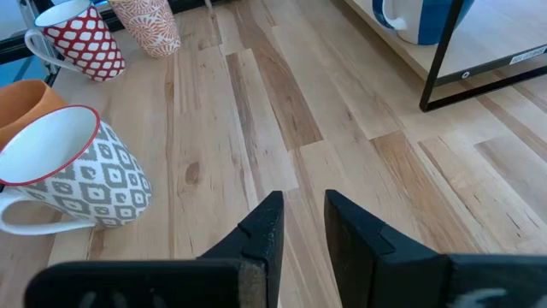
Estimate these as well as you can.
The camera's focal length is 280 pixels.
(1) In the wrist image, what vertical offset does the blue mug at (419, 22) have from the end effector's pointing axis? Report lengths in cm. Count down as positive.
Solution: -8.3
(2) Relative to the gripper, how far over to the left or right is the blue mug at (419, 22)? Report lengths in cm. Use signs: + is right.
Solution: 13.5
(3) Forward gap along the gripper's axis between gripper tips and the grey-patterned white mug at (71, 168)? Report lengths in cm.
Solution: 9.5
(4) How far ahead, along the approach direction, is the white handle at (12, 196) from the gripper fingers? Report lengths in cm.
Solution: 8.7
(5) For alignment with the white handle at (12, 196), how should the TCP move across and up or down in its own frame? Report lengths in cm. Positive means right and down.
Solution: -21.2, 4.7
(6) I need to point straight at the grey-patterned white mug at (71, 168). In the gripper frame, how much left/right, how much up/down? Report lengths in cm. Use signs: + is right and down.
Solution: -16.8, 2.7
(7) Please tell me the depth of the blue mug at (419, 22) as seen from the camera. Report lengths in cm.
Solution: 28.6
